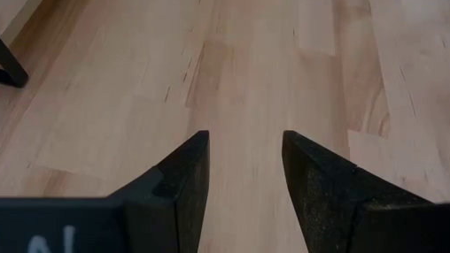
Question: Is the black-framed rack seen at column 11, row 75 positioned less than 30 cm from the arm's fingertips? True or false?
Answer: True

